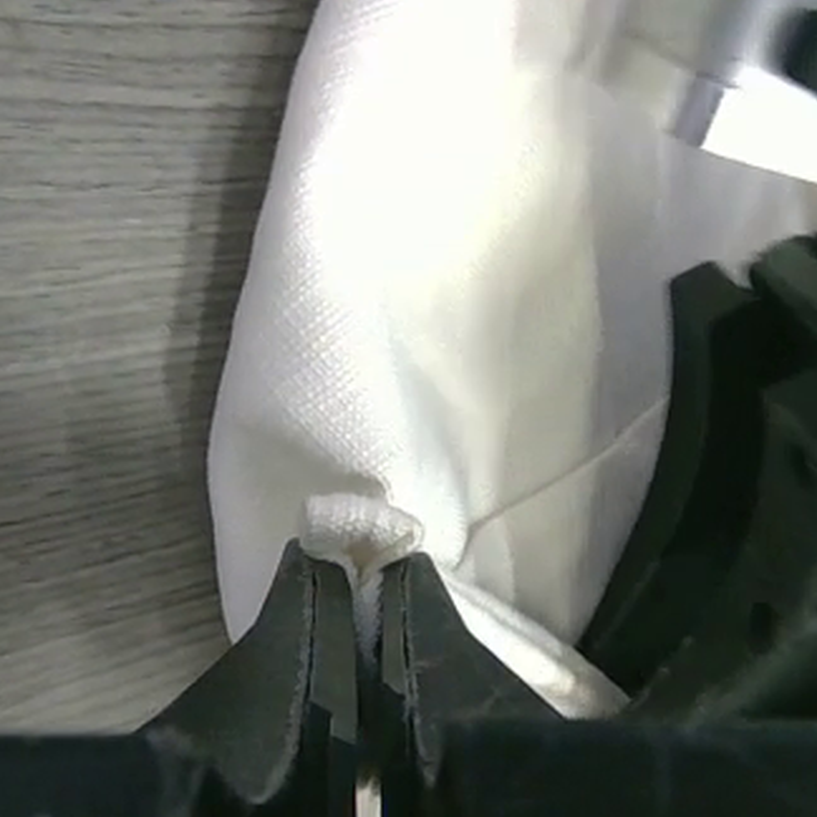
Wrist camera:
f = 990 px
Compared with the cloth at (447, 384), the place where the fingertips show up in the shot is lower.
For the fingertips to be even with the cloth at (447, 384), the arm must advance 4 centimetres.
